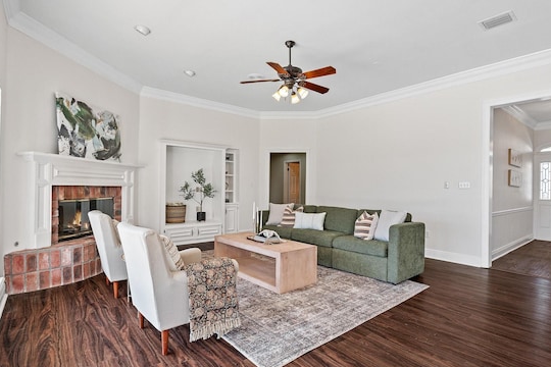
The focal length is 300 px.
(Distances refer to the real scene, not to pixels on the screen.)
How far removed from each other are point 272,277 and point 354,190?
3300 millimetres

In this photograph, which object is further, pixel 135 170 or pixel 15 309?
pixel 135 170

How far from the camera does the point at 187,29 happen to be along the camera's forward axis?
11.6ft

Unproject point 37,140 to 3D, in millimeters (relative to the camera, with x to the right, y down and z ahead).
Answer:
(-2815, -514, 3696)

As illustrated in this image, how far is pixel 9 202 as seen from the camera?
11.2 feet

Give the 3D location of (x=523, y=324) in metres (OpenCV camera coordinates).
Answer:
(2.23, 1.27, 2.60)

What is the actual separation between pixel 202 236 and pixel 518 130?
22.7ft

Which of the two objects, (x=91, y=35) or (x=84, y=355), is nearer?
(x=84, y=355)

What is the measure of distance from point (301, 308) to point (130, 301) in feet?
5.89

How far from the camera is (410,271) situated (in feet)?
12.5

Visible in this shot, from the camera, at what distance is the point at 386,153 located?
18.9 feet

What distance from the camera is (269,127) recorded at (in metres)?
7.26

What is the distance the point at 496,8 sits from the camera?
2931mm

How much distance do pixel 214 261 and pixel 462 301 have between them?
269 cm

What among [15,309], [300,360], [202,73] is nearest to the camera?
[300,360]

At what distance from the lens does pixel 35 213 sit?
3571mm

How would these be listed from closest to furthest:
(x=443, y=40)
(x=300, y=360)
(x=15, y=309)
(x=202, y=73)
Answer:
(x=300, y=360) → (x=15, y=309) → (x=443, y=40) → (x=202, y=73)

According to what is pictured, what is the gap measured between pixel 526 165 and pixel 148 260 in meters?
7.87

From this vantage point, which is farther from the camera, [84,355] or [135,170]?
[135,170]

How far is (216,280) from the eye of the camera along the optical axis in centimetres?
234

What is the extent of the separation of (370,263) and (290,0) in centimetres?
314

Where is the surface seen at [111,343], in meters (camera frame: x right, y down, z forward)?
(-1.26, 1.23, 2.37)

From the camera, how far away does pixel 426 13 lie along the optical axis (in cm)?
304
